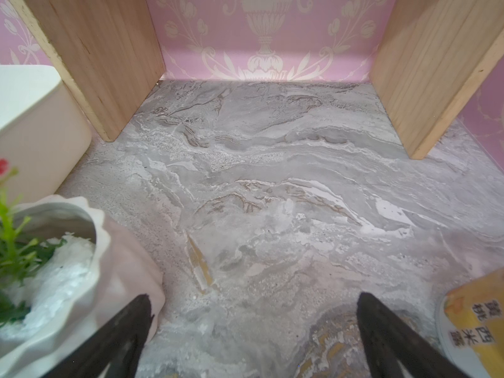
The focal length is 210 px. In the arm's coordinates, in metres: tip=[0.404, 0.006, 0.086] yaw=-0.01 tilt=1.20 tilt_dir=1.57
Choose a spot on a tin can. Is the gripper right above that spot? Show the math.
Tin can: pixel (495, 314)
Where the gripper would land: (254, 337)
Offset right in the picture ~ 0.130 m
Offset up in the picture ~ 0.002 m
Picture right, in the arm's axes = (cos(yaw), sin(yaw)) = (cos(-0.01), sin(-0.01)) = (1.000, -0.010)
Picture up, in the arm's axes = (-sin(yaw), cos(yaw)) = (0.010, 1.000)
Move = offset right * picture right + offset up * picture up = 0.130 * (1.000, -0.010) + 0.002 * (0.010, 1.000) = (0.130, 0.001) m
Target = tip + move = (0.404, 0.006) + (0.130, 0.001) = (0.534, 0.007) m
Length of the move = sqrt(0.130**2 + 0.001**2) = 0.130 m
Lined up (within 0.02 m)? 0.130 >= 0.02, so no
